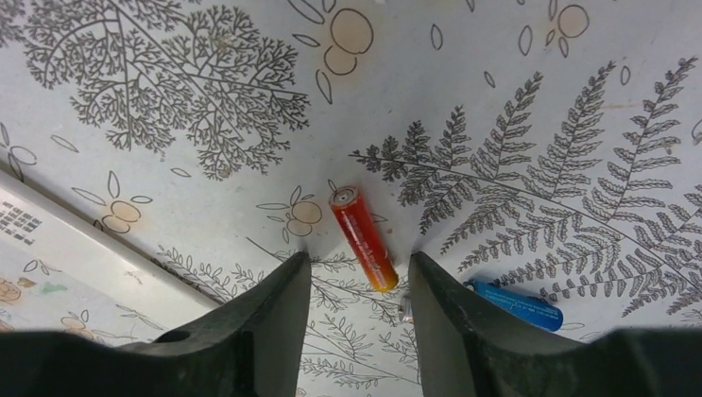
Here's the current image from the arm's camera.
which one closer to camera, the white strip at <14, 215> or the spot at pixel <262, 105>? the spot at pixel <262, 105>
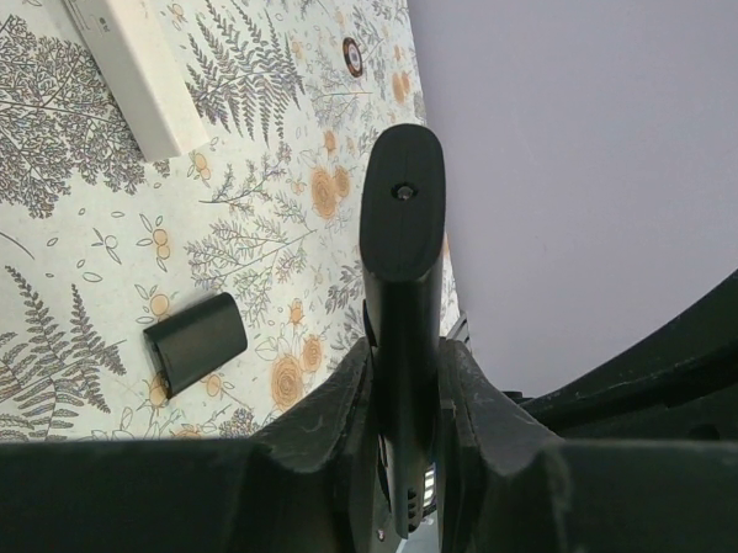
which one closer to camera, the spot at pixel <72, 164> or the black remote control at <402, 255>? the black remote control at <402, 255>
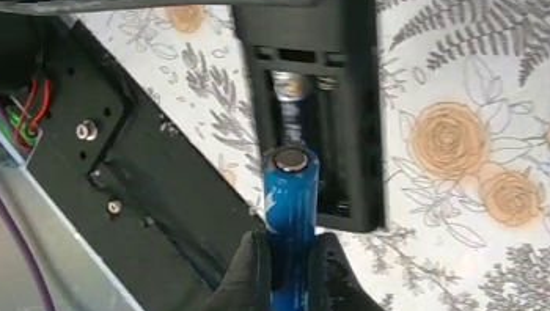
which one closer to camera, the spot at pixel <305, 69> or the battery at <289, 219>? the battery at <289, 219>
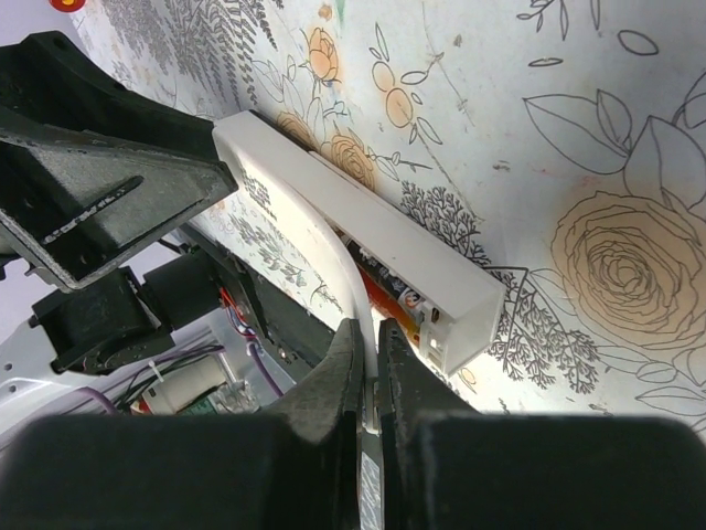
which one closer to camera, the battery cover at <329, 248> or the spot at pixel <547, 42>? the spot at pixel <547, 42>
